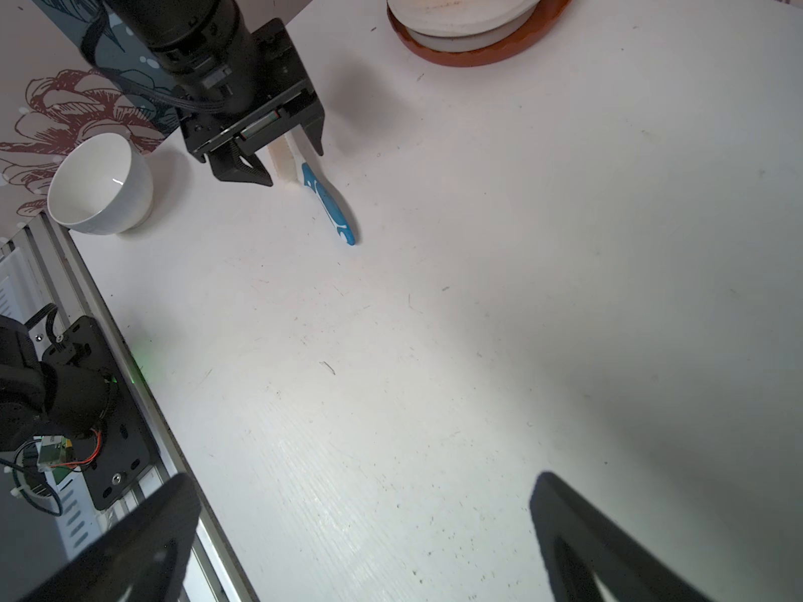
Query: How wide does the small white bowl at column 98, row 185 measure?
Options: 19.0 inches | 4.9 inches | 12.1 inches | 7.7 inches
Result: 4.9 inches
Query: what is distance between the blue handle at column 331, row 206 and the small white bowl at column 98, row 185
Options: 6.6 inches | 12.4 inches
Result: 12.4 inches
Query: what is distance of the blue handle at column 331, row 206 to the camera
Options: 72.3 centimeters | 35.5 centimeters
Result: 35.5 centimeters
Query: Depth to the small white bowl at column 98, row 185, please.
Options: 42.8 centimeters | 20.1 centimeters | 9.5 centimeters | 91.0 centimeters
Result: 42.8 centimeters
